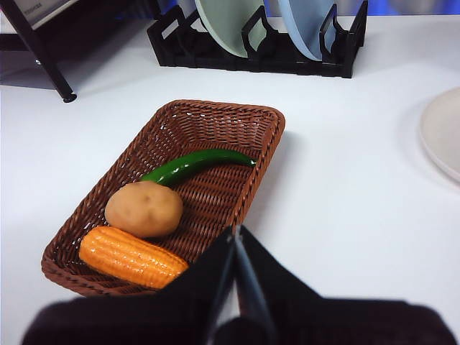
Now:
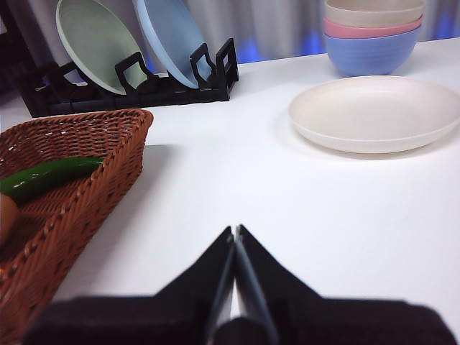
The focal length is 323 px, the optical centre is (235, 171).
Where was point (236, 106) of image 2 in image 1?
[359, 86]
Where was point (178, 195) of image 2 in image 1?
[300, 199]
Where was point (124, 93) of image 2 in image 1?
[246, 56]
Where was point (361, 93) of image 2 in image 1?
out of view
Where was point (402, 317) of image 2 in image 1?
on the gripper
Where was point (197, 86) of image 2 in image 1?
[320, 59]
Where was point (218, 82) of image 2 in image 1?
[345, 59]
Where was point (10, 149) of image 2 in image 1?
[162, 127]
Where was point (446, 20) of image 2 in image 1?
out of view
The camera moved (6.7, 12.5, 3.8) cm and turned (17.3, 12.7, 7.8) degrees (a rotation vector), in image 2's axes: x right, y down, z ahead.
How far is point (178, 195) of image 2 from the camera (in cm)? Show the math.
Match in image 1: (300, 199)
Lens distortion: small
Without the rotation = (300, 199) rotated by (-17.3, -12.7, -7.8) degrees = (240, 297)
Parallax in y = 297 - 195 = 102 px
Pixels from centre = 297 - 171 = 126 px
Depth = (focal length * move down - pixels from centre * move ahead) / parallax = (323 * 12.5 - 126 * 3.8) / 102 = (4037.5 - 478.8) / 102 = 3558.7 / 102 = 34.9 cm
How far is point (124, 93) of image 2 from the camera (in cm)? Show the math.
Match in image 1: (246, 56)
Lens distortion: small
Without the rotation = (246, 56) rotated by (-17.3, -12.7, -7.8) degrees = (166, 161)
Parallax in y = 161 - 93 = 68 px
Pixels from centre = 161 - 171 = -10 px
Depth = (focal length * move down - pixels from centre * move ahead) / parallax = (323 * 12.5 - (-10) * 3.8) / 68 = (4037.5 - (-38)) / 68 = 4075.5 / 68 = 59.9 cm
